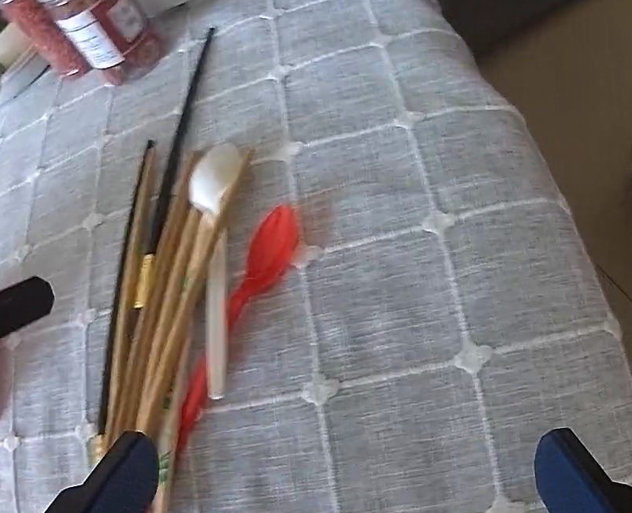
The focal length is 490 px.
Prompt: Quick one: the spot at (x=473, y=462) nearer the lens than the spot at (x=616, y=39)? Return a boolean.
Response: True

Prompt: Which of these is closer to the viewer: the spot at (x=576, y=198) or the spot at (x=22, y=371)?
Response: The closer one is the spot at (x=22, y=371).

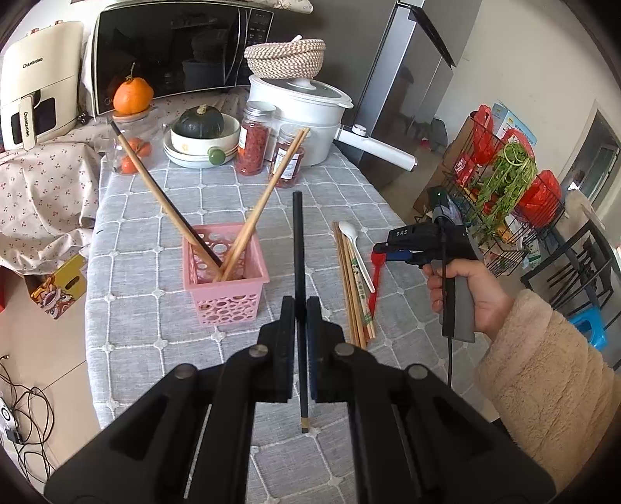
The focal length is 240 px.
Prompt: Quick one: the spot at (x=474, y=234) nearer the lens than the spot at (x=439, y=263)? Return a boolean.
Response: False

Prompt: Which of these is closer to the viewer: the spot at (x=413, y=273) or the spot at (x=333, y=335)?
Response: The closer one is the spot at (x=333, y=335).

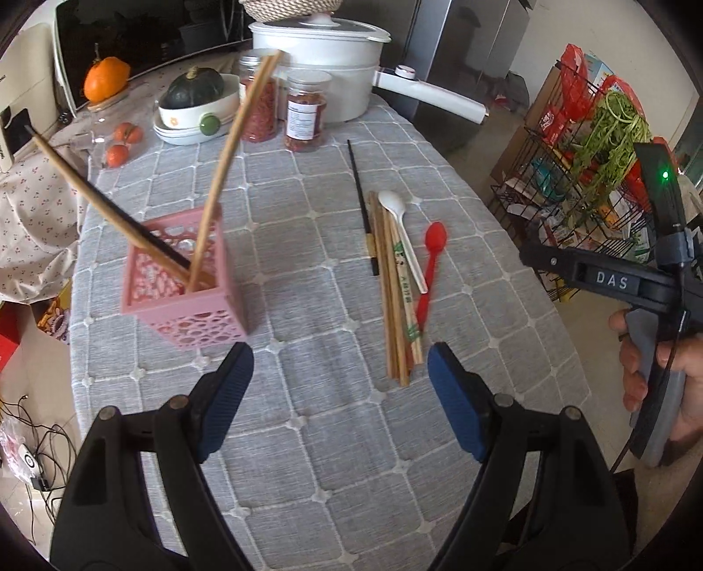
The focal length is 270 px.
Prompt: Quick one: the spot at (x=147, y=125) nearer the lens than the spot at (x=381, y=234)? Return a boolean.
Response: False

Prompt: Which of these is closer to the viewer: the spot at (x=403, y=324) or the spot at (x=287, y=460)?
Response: The closer one is the spot at (x=287, y=460).

